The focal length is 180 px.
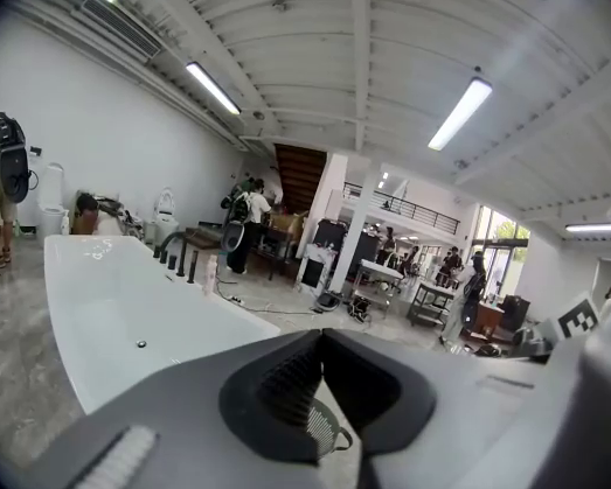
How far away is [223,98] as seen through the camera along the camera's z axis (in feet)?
6.49

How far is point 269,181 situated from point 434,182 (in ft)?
14.88

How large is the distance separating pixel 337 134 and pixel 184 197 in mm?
3359

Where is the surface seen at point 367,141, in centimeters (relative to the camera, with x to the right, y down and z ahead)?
(108.8, -185.3, 277.9)

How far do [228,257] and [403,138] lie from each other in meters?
3.35

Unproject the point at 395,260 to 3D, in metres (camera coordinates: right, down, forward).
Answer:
(1.749, 0.321, 3.172)

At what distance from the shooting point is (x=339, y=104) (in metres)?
2.07

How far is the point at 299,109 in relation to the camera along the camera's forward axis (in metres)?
2.43

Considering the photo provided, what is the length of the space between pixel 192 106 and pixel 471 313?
18.393 feet

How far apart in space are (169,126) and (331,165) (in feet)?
10.39

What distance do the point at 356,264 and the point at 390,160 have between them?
2.01m

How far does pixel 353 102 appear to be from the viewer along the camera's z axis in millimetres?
1933

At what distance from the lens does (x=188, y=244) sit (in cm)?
311.4

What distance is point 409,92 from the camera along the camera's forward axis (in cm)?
141.3

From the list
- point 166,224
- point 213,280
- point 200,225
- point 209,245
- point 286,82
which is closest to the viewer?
point 213,280

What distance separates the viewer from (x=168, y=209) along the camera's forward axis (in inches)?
115.32

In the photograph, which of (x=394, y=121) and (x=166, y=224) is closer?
(x=394, y=121)

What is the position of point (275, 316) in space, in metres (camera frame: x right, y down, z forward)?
(-0.338, 0.795, 1.845)

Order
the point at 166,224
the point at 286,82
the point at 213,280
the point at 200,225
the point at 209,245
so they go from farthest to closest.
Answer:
the point at 200,225 → the point at 209,245 → the point at 166,224 → the point at 286,82 → the point at 213,280

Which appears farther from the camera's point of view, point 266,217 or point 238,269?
point 266,217

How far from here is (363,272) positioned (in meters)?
3.06

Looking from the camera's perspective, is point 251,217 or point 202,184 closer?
point 251,217

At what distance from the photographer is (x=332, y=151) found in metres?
3.11
